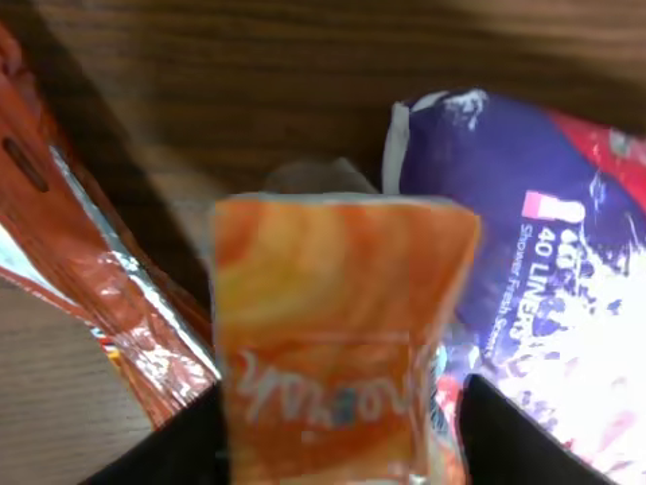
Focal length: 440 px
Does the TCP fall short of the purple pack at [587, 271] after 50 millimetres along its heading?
no

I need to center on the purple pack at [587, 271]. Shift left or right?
right

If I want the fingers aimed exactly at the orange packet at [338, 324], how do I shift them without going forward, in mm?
left 0 millimetres / up 28 millimetres

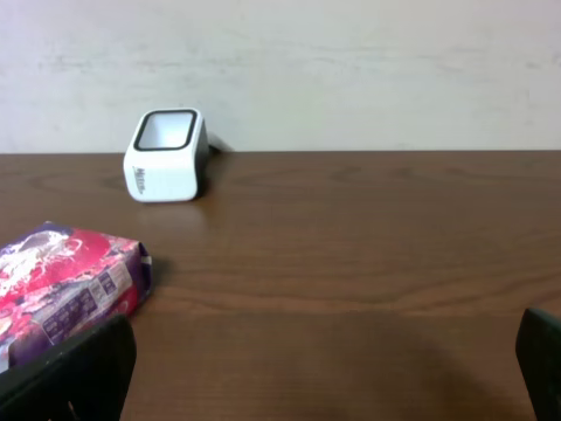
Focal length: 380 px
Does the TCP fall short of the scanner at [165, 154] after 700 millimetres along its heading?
no

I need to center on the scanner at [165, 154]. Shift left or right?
left

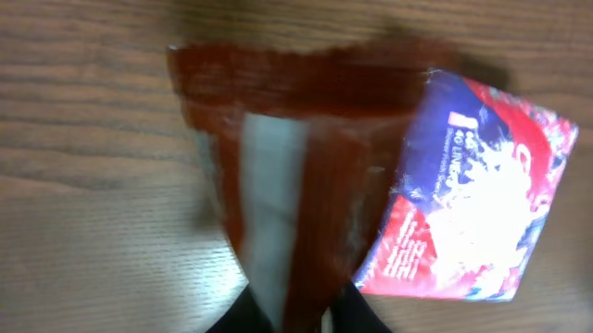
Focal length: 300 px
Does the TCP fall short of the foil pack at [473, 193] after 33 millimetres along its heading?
yes

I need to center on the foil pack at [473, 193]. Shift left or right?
right

